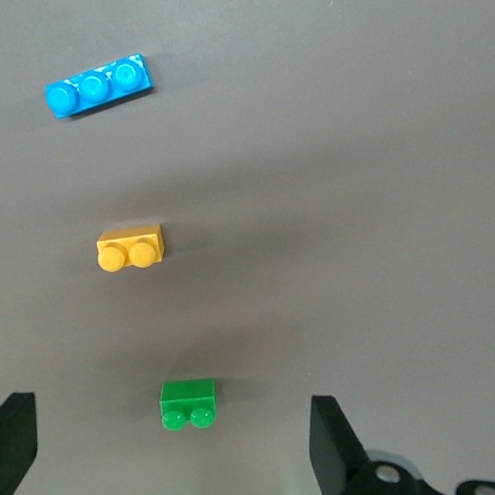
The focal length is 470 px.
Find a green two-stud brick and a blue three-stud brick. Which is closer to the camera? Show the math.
Green two-stud brick: at (186, 400), depth ≈ 53.1 cm
Blue three-stud brick: at (103, 85), depth ≈ 41.7 cm
Compare the depths: 41.7 < 53.1
Closer to the camera: blue three-stud brick
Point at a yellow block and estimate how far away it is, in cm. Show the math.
Pixel: (127, 247)
Edges: (98, 253), (162, 244)
Size in pixels = √((162 - 98)² + (253 - 244)²) = 65 px
Actual size ≈ 6.5 cm
Depth = focal length × actual size / size in pixels = 470 × 6.5 / 65 = 47.0 cm
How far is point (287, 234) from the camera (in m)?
0.510
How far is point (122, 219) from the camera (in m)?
0.503
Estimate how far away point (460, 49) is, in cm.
45.5
